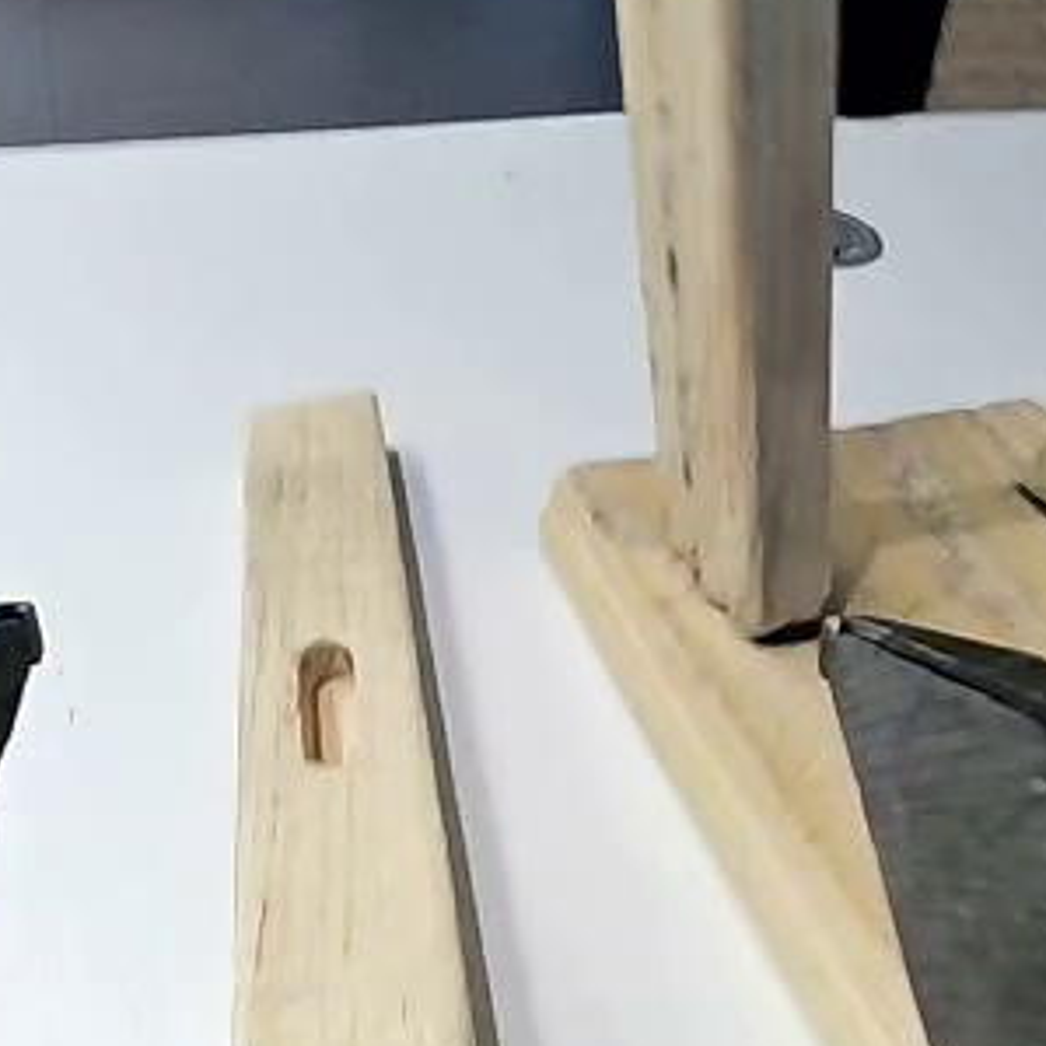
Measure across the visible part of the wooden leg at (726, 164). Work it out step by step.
True span: about 2.9 cm
Endpoints: (638, 164), (827, 164)
Apparent span = 827 - 638 = 189 px
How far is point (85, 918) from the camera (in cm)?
18.3
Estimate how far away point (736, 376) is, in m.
0.177
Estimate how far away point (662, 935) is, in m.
0.186
